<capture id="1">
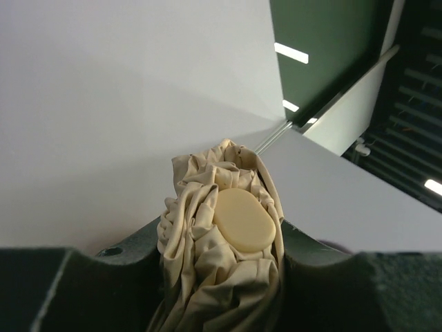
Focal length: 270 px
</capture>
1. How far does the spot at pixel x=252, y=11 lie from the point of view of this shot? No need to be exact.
29 in
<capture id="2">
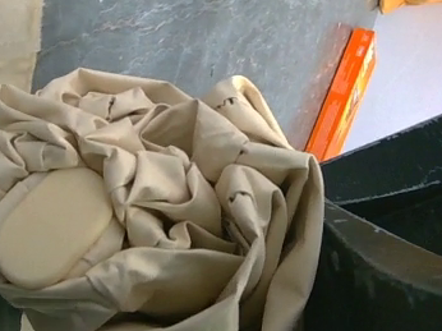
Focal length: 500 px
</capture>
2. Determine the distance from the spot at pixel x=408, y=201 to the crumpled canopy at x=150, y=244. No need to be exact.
4 in
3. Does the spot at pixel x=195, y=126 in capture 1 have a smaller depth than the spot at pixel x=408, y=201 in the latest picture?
No
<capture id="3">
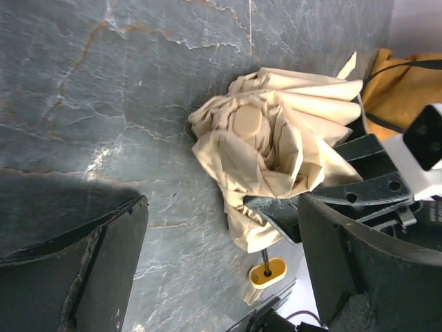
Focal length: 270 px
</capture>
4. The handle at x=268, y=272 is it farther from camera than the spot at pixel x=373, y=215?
Yes
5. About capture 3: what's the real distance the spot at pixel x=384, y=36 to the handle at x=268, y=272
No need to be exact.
24 in
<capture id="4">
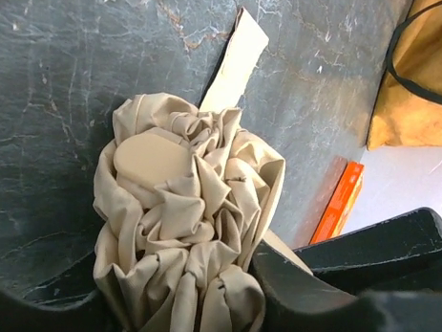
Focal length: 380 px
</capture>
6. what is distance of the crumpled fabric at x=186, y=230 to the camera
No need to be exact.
4 in
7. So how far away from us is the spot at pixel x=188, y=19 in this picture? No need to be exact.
5 in
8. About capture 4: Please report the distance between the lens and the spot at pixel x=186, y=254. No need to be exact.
4 in
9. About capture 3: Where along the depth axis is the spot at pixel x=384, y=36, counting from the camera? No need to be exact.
25 in
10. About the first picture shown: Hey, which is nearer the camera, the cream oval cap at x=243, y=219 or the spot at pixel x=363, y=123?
The cream oval cap at x=243, y=219
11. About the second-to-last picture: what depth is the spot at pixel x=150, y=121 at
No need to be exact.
5 in
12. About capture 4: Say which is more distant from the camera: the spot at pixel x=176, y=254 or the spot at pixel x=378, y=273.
The spot at pixel x=378, y=273
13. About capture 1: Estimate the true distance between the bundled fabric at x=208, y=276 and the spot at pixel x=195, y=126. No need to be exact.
31 in
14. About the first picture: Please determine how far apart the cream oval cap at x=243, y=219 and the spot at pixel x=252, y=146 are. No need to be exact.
40 in
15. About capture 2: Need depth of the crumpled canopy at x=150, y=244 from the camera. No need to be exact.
3 in
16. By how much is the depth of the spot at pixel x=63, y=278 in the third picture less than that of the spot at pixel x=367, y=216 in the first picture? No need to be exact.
31 in
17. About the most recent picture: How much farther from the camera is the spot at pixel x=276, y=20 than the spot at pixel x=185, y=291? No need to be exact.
5 in
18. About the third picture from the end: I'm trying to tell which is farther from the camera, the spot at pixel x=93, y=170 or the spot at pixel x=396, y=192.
The spot at pixel x=396, y=192
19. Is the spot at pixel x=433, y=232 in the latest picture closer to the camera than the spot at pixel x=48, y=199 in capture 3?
No
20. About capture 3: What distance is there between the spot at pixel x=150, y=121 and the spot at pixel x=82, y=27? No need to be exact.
2 in
